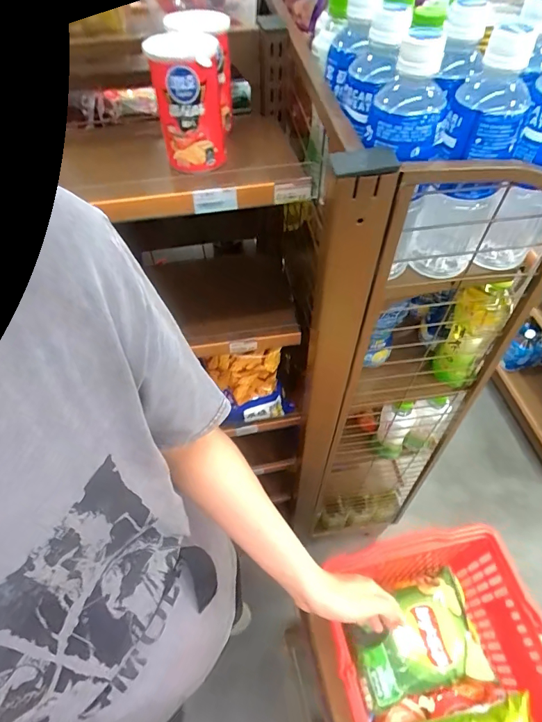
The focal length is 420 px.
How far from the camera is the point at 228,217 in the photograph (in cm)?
84.6

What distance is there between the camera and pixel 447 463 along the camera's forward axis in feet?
5.949

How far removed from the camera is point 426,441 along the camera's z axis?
843 millimetres

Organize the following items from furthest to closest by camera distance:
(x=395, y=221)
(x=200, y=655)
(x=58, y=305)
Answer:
(x=200, y=655), (x=395, y=221), (x=58, y=305)

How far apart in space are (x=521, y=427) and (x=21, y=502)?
6.389 feet

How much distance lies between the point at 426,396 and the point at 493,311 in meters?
0.175

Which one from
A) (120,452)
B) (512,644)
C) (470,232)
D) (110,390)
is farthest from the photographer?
(512,644)

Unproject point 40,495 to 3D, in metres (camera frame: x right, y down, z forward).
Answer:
(-0.134, 0.078, 0.241)

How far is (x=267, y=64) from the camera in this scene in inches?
21.37

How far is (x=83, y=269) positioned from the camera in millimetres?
242

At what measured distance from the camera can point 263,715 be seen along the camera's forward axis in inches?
54.39

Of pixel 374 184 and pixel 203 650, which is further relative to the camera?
pixel 203 650

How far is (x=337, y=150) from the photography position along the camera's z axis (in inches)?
14.25

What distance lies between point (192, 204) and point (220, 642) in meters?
0.574

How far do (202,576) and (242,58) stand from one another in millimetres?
667

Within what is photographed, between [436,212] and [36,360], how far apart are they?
1.293 feet

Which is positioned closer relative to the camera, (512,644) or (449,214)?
(449,214)

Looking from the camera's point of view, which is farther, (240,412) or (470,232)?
(240,412)

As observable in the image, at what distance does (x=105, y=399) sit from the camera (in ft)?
0.868

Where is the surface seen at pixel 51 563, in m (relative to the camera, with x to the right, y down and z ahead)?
(-0.138, 0.128, 0.262)

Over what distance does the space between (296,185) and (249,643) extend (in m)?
1.642

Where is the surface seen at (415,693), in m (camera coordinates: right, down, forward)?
(0.221, 0.508, 0.635)

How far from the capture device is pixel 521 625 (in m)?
0.627
